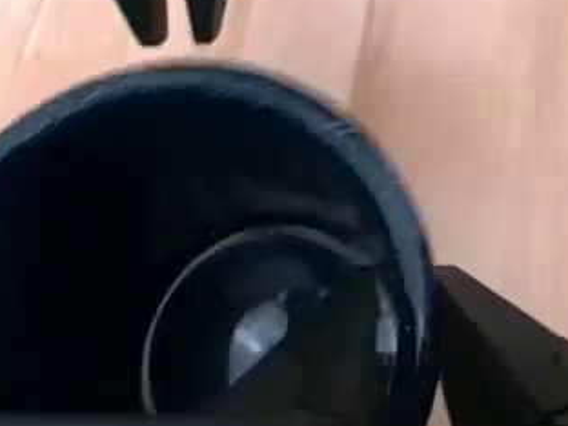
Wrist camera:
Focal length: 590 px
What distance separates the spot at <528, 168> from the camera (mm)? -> Looks like 184 millimetres.
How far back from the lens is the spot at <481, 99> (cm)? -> That's 19.5 centimetres.
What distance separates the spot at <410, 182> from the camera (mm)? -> Roughly 193 millimetres from the viewpoint.
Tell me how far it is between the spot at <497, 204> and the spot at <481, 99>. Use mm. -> Approximately 39 millimetres.
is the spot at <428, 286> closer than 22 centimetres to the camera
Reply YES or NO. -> YES
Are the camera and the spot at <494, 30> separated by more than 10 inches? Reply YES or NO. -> NO
